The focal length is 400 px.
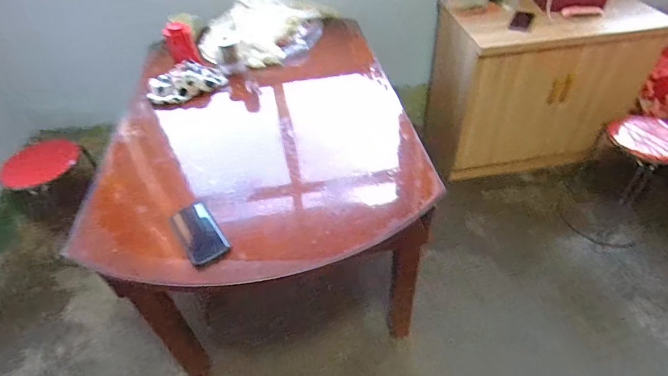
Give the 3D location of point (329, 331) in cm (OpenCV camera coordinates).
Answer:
(-1.7, 50.2, 141.7)

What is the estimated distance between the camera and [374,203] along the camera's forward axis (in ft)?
3.071

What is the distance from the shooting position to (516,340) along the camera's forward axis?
4.710ft

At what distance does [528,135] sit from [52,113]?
2.261m

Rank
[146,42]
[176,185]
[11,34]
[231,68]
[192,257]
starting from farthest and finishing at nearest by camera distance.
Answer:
1. [146,42]
2. [11,34]
3. [231,68]
4. [176,185]
5. [192,257]

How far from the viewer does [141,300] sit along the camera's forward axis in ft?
3.472

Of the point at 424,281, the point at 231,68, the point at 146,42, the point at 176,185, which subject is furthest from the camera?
the point at 146,42

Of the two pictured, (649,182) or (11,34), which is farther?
(11,34)

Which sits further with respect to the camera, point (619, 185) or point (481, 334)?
point (619, 185)

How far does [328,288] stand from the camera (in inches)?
56.55

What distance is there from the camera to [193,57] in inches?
51.95

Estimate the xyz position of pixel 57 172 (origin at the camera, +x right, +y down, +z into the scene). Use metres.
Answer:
(-1.028, -0.057, 1.504)

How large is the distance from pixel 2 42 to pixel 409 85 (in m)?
1.885

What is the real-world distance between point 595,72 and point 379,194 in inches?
44.21

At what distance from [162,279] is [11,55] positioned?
5.662 feet

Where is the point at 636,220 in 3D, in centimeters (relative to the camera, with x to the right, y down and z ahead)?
(122.4, 12.9, 158.6)

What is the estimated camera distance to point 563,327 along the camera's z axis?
4.636 feet

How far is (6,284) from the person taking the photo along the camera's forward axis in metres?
1.661

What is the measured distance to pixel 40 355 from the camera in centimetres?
139.5

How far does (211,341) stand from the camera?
4.636 feet

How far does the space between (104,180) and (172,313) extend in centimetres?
40.4

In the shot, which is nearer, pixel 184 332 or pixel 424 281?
pixel 184 332

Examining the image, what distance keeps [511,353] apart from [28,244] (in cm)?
209.8
